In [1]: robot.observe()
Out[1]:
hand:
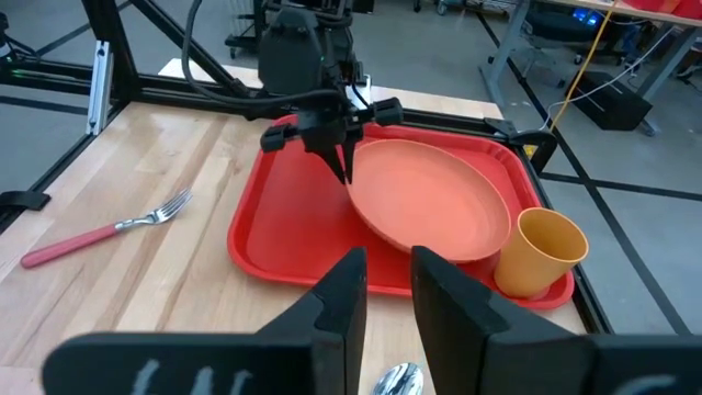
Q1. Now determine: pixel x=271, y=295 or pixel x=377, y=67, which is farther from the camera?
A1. Pixel x=377, y=67.

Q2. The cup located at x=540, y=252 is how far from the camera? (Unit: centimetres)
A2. 36.8 centimeters.

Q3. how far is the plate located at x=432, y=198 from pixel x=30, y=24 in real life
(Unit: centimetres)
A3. 354.0 centimeters.

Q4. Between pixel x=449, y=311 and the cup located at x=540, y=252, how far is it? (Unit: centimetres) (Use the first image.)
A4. 34.6 centimeters.

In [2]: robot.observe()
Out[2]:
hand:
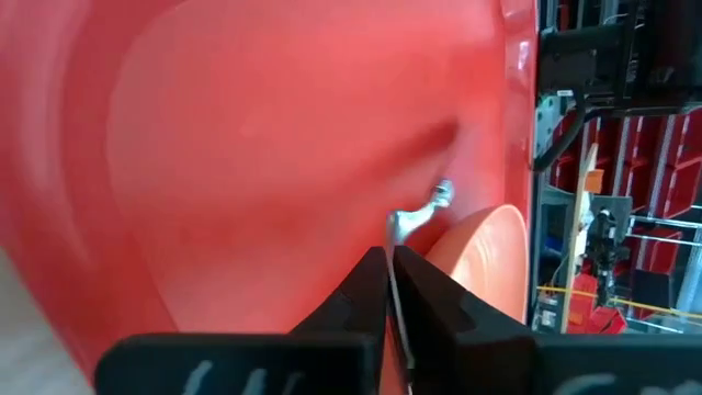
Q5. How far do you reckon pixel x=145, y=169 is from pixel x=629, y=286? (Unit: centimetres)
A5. 444.1 centimeters.

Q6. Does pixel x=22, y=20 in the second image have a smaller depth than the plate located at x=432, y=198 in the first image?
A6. Yes.

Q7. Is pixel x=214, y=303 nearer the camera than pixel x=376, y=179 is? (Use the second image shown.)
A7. Yes.

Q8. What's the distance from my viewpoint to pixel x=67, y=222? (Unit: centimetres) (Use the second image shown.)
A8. 7.6 centimeters.

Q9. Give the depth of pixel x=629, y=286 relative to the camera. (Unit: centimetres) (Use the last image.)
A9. 344.4 centimeters.

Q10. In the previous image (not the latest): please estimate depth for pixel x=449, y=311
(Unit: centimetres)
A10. 7.3 centimeters.

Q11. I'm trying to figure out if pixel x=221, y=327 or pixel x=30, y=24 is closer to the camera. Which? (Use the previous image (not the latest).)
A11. Pixel x=221, y=327.

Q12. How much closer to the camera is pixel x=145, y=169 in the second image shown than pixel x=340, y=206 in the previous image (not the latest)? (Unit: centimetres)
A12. 43.3 centimeters.

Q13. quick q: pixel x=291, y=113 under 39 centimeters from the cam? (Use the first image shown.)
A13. No.

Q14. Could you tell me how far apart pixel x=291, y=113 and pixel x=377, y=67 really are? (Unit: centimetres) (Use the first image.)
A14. 237.7 centimeters.

